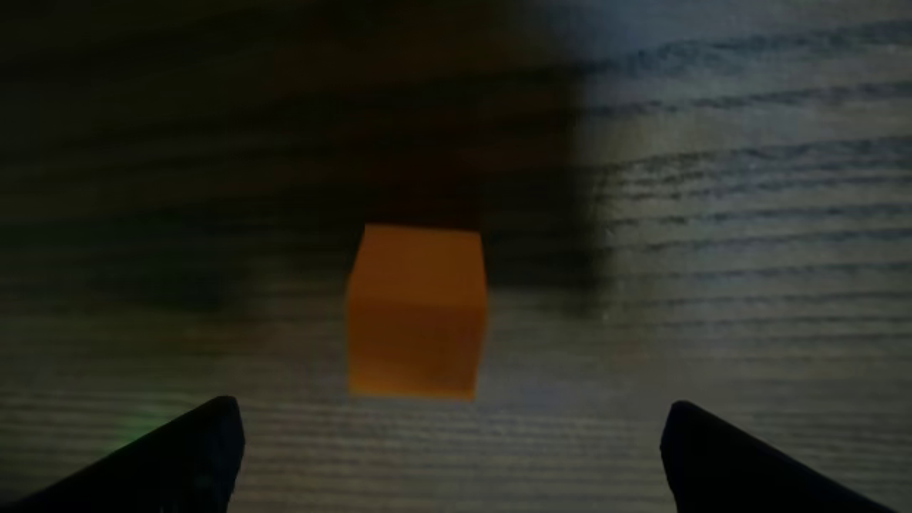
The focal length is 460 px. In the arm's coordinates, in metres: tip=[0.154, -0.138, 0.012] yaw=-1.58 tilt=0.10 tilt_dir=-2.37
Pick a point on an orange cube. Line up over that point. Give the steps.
Orange cube: at (416, 282)
Where the gripper would land: (446, 342)
Error right in the picture ≈ -0.005 m
Error up in the picture ≈ 0.032 m
Picture right, in the arm's axes = (cos(yaw), sin(yaw)) = (cos(-1.58), sin(-1.58)) = (-0.009, -1.000)
Picture up, in the arm's axes = (-sin(yaw), cos(yaw)) = (1.000, -0.009)
Move = error right × picture right + error up × picture up = -0.005 × (-0.009, -1.000) + 0.032 × (1.000, -0.009) = (0.032, 0.005) m
New position = tip + move = (0.154, -0.138) + (0.032, 0.005) = (0.186, -0.133) m
Length of the move = √(0.032² + 0.005²) = 0.032 m
Lined up before the move (within 0.02 m)? 0.032 ≥ 0.02, so no
